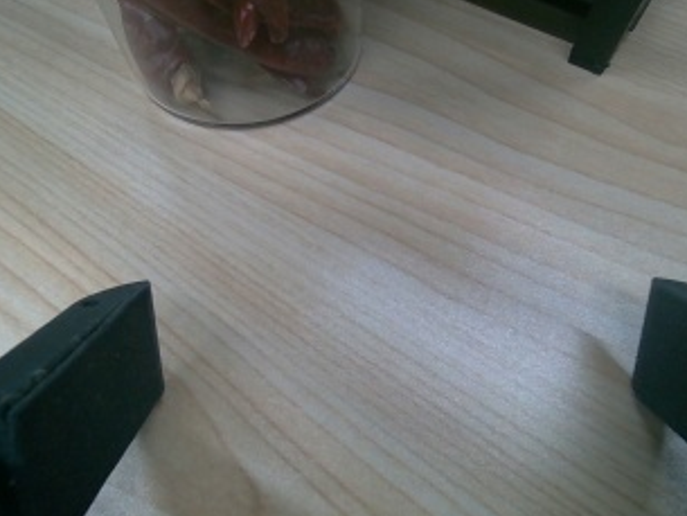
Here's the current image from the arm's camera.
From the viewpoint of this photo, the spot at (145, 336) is 0.076 metres away.
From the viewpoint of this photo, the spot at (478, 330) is 0.100 metres away.
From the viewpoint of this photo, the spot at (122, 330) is 0.069 metres away.
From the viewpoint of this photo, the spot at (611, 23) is 0.121 metres away.
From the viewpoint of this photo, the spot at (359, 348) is 0.099 metres away.
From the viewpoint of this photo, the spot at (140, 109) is 0.130 metres away.
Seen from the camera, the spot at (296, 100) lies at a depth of 0.123 metres.
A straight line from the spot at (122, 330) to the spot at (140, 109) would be 0.081 metres long.
